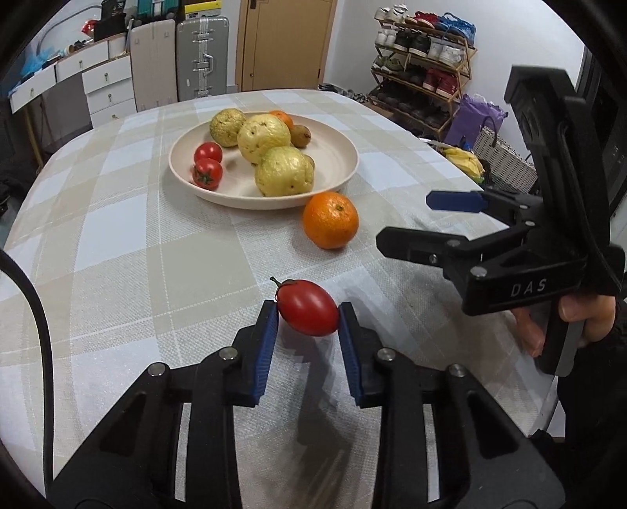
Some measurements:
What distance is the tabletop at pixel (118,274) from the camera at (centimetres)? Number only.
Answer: 16.3
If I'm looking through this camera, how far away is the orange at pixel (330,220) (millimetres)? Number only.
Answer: 187
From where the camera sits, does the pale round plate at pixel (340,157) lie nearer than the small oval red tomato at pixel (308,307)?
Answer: No.
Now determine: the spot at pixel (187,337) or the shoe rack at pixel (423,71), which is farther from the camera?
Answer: shoe rack at pixel (423,71)
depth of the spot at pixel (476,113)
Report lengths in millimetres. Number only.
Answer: 1036
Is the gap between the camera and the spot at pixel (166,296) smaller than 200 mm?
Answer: Yes.
